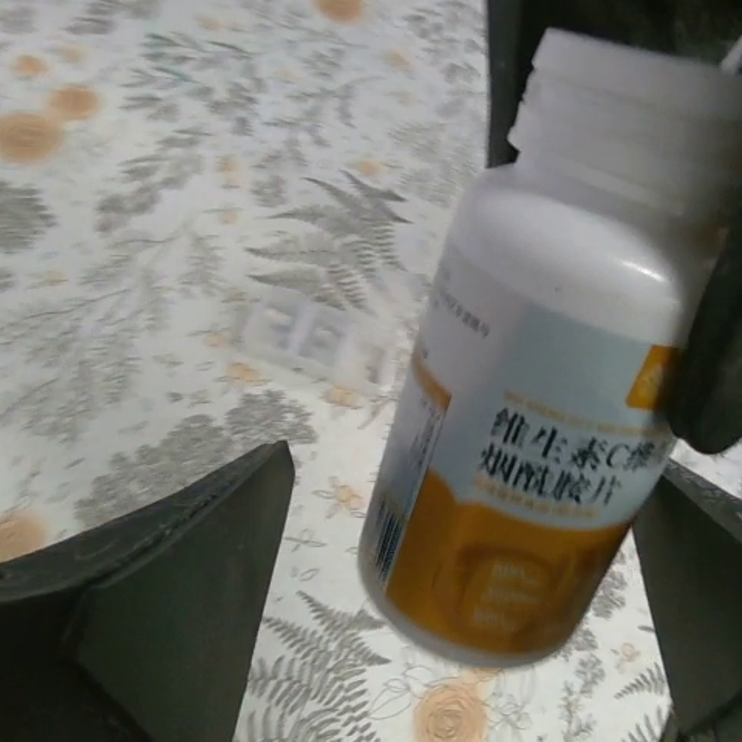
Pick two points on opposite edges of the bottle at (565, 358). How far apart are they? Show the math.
True span ≈ 3.8 cm
Edge pixels: (423, 318), (663, 386)
Span in pixels = √((663 - 423)² + (386 - 318)²) = 249 px
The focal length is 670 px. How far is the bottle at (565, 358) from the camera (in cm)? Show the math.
Distance = focal length · true span / span in pixels = 670 · 3.8 / 249 = 10.2 cm
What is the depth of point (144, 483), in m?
0.352
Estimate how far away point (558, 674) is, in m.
0.380
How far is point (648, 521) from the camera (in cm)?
13.4
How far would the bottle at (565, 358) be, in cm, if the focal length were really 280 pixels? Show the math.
Distance = focal length · true span / span in pixels = 280 · 3.8 / 249 = 4.3 cm
